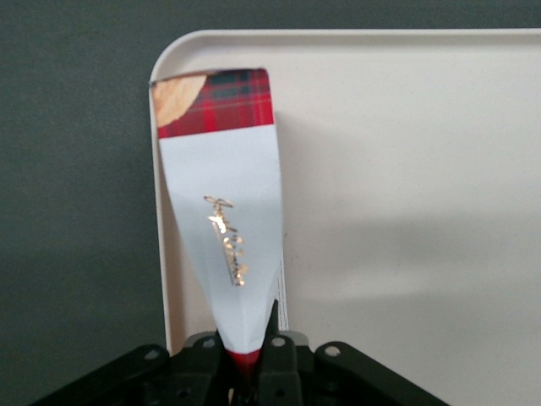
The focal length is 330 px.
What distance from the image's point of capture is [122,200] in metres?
0.185

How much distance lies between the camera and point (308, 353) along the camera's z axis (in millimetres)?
116

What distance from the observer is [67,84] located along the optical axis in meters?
0.177

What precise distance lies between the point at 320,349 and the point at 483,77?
0.617 feet

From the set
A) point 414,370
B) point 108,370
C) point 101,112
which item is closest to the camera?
point 108,370

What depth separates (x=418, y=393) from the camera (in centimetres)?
8.8

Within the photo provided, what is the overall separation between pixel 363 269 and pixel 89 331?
167mm

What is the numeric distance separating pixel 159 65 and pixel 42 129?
74mm

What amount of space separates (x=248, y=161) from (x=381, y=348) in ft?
0.528

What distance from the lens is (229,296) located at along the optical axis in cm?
11.0

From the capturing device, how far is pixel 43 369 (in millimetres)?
191

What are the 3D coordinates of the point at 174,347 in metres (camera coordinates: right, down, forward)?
(-0.057, 0.081, 0.190)

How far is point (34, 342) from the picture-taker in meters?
0.189

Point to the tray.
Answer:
[406, 169]

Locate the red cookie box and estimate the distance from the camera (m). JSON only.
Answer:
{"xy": [222, 228], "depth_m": 0.108}

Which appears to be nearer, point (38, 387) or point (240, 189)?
point (240, 189)

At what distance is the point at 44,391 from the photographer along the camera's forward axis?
0.192 metres

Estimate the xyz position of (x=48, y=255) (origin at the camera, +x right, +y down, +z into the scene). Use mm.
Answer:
(-127, 27, 185)

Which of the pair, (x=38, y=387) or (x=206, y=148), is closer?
(x=206, y=148)
